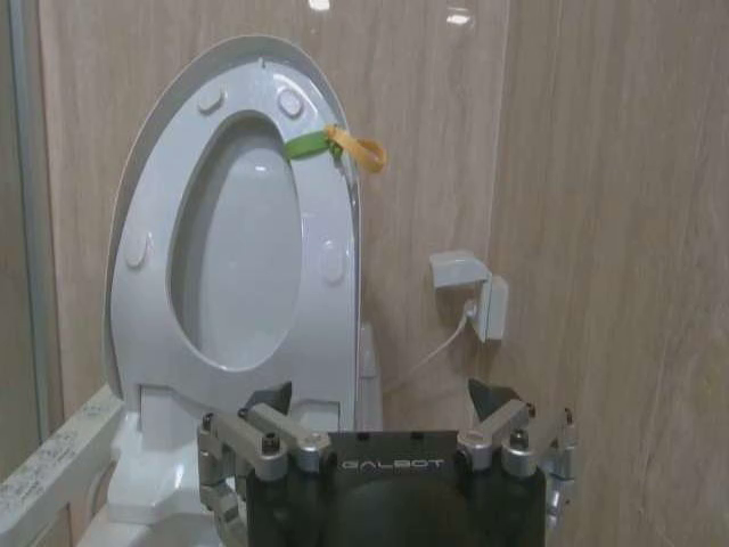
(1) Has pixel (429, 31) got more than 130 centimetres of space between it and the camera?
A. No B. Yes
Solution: A
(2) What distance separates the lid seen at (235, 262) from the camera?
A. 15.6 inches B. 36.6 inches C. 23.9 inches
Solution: C
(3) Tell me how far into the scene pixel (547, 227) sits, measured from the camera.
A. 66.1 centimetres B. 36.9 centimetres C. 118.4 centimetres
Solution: A
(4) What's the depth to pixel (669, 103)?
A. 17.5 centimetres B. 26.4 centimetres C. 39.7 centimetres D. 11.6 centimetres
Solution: C
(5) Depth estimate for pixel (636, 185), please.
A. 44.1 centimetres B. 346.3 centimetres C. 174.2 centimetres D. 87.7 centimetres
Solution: A
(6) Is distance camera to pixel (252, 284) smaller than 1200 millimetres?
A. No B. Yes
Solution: B
